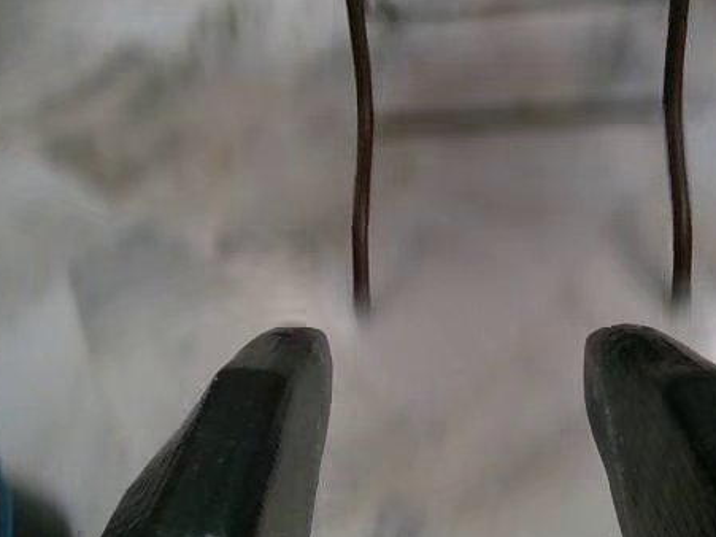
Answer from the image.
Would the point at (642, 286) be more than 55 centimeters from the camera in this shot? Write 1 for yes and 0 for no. 1
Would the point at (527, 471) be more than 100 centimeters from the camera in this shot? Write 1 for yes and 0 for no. 0
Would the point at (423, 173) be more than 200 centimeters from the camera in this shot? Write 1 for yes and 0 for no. 0
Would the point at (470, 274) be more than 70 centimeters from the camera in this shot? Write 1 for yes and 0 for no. 1
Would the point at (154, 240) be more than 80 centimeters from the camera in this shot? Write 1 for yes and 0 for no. 1
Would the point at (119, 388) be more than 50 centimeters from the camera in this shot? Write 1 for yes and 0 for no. 1
